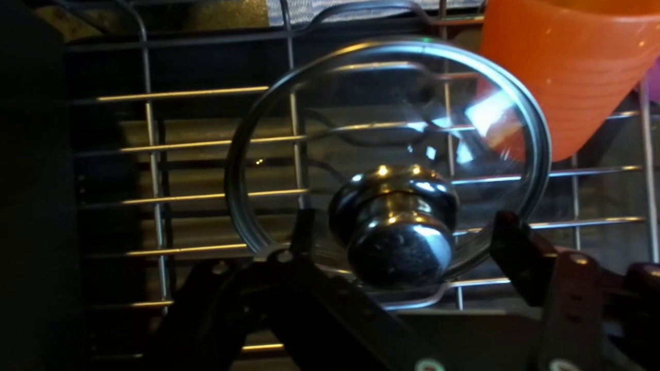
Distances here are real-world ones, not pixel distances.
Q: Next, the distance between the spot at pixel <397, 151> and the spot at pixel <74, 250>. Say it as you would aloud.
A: twenty centimetres
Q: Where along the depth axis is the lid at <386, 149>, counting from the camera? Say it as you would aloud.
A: twenty-four centimetres
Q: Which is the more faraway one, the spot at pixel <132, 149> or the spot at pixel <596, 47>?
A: the spot at pixel <132, 149>
